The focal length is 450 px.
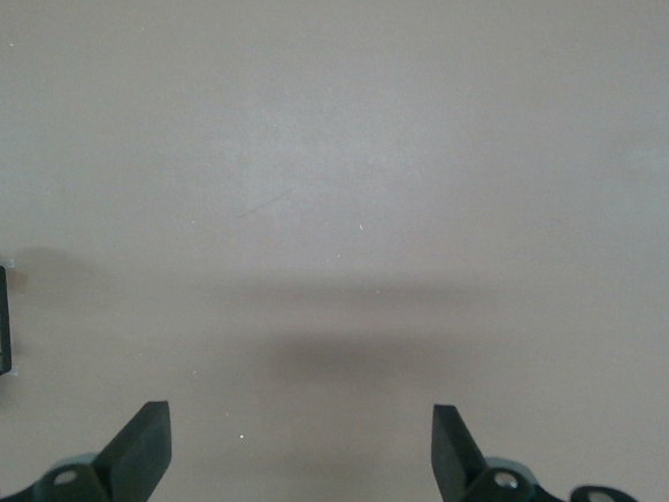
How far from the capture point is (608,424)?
55.5cm

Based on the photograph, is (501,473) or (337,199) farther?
(337,199)

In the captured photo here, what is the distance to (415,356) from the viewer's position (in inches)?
21.44

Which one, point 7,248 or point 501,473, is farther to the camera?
point 7,248

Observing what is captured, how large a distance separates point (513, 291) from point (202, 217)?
1.254 ft

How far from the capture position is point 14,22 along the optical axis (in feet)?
1.645

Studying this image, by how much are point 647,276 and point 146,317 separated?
2.006 feet

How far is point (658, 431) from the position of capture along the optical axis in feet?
1.827

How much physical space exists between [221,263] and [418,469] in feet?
1.174

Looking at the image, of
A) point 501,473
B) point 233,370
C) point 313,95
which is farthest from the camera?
point 233,370

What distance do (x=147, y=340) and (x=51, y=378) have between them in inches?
5.19

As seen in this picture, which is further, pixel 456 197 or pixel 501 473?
pixel 456 197

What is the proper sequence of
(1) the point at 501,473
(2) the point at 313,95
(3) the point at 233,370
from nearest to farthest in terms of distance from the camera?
1. (1) the point at 501,473
2. (2) the point at 313,95
3. (3) the point at 233,370

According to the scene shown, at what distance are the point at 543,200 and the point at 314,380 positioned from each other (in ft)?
1.151

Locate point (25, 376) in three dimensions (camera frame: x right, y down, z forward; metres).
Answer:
(-0.382, 0.155, 0.544)

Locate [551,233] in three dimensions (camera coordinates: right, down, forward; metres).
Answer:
(0.259, -0.021, 0.530)

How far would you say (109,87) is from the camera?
0.509 metres

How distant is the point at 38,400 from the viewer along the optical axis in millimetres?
548

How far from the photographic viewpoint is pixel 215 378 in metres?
0.546

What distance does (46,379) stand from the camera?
1.789 ft

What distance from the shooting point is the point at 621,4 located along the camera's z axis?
19.82 inches

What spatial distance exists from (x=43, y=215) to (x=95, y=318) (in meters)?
0.137

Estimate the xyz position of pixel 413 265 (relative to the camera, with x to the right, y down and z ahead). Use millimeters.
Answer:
(94, 18, 533)
